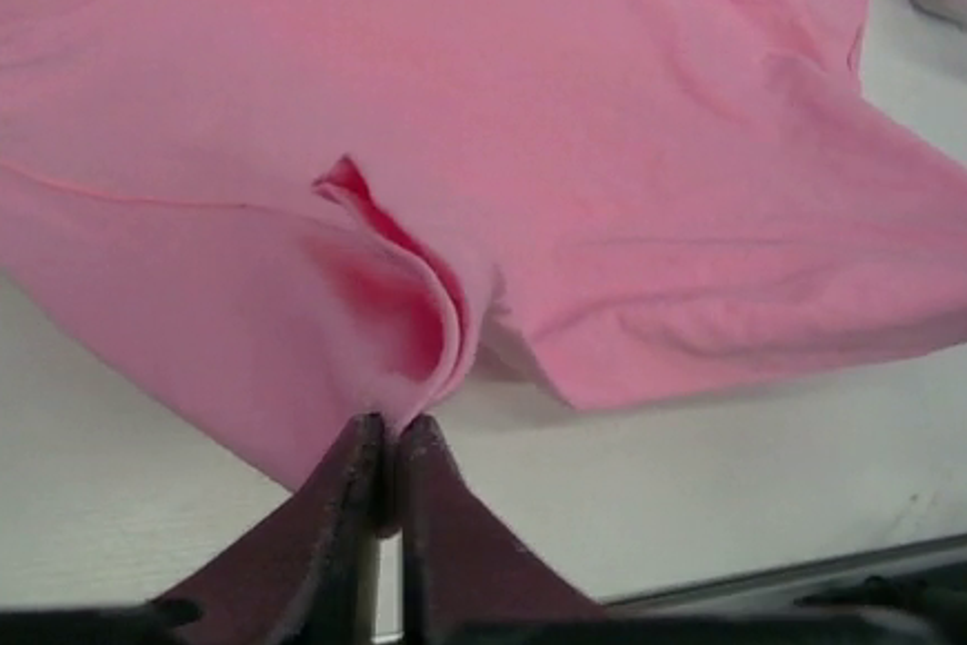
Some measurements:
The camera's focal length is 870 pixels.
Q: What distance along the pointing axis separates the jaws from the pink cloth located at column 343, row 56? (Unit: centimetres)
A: About 29.4 centimetres.
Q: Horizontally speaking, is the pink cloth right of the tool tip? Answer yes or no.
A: No.
